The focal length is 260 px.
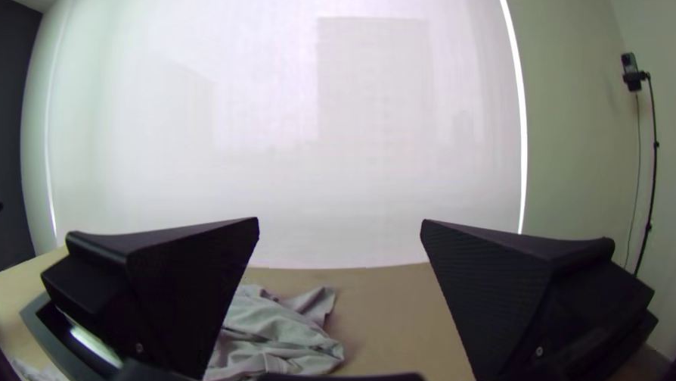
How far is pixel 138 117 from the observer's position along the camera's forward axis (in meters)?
0.584

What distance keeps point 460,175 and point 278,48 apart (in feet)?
1.837

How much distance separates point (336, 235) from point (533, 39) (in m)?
0.815

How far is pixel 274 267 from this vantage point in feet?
2.069

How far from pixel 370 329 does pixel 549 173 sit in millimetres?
703

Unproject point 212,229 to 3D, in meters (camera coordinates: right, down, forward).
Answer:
(-0.039, 0.013, 0.075)

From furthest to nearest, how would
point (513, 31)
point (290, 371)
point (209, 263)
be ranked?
point (513, 31)
point (290, 371)
point (209, 263)

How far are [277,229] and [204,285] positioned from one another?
568 mm

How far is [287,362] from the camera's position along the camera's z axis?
0.961 ft

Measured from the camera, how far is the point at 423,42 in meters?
0.555

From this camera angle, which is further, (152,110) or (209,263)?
(152,110)

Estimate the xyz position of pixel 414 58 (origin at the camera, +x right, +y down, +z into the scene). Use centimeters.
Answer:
(19.1, -32.1, 56.3)

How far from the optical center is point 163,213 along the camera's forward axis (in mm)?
620

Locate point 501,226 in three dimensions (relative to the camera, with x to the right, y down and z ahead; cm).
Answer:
(46.1, 11.6, 62.9)

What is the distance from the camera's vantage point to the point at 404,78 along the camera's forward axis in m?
0.573

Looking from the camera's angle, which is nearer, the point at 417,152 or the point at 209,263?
the point at 209,263

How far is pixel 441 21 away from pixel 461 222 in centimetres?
53.7

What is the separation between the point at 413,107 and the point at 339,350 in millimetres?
531

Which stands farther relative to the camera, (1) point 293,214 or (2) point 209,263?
(1) point 293,214

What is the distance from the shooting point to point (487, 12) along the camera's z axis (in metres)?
0.530

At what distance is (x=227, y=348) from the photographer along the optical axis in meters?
0.311

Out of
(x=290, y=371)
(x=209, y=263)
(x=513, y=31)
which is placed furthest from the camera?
(x=513, y=31)

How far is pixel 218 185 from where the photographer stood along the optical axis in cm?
61.0
